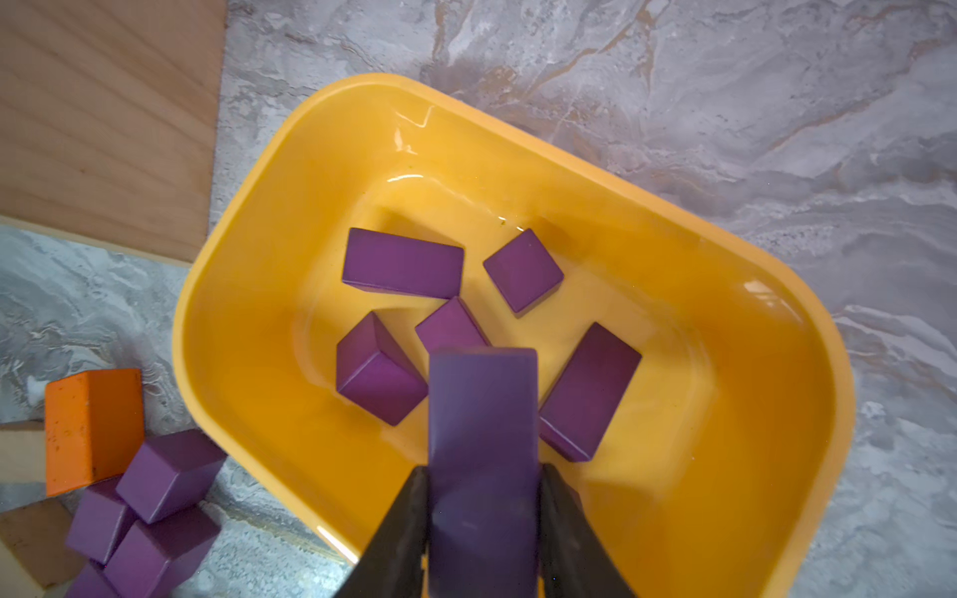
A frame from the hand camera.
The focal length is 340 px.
Operator: If the purple bar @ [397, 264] stays put and the orange block @ [94, 401] is nudged sideways toward it, is the orange block @ [94, 401] nudged right or left?
Robot: Right.
Operator: For a person facing the camera, which one is on their left, the purple cube @ [583, 399] or the orange block @ [94, 401]?
Robot: The purple cube.
Operator: From the camera's view, does putting your hand on the right side of the purple bar and pushing move the purple bar toward the purple cube @ [583, 399]?
Robot: No.
